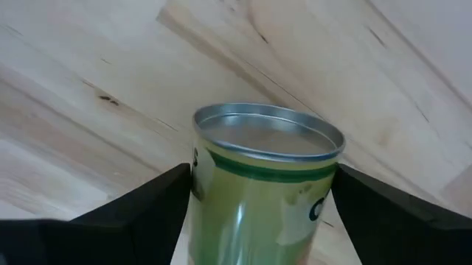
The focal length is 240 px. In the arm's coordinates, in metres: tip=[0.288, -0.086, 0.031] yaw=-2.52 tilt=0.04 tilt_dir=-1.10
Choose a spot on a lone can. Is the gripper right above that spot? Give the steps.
Lone can: pixel (262, 183)
Going straight down, the gripper lands at: (262, 173)
Error right in the image: about -0.003 m
Error up in the image: about 0.011 m, after correcting for the viewing angle (in raw pixels, the point is below the landing spot)
Image right, in the arm's axes = (cos(yaw), sin(yaw)) = (cos(-2.52), sin(-2.52)) = (-0.813, -0.582)
Image up, in the arm's axes = (-sin(yaw), cos(yaw)) = (0.582, -0.813)
Move = error right * image right + error up * image up = -0.003 * (-0.813, -0.582) + 0.011 * (0.582, -0.813) = (0.009, -0.007) m
New position = tip + move = (0.288, -0.086) + (0.009, -0.007) = (0.297, -0.093) m
Length of the move = sqrt(0.009^2 + (-0.007)^2) = 0.011 m
Lined up (within 0.02 m)? 0.011 < 0.02, so yes
